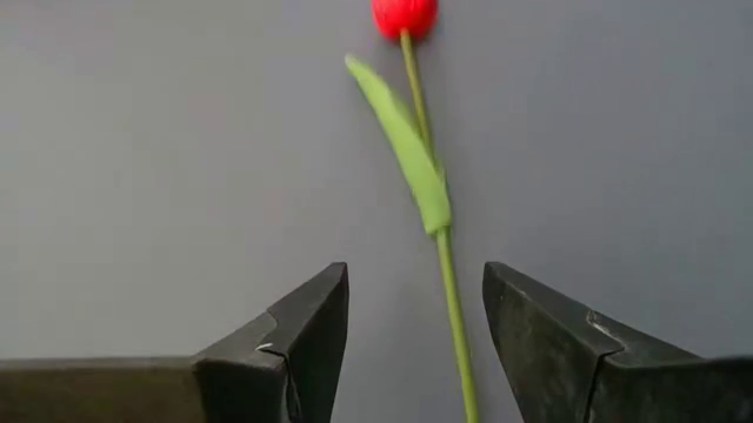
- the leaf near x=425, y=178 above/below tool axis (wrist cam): up: 0.013 meters
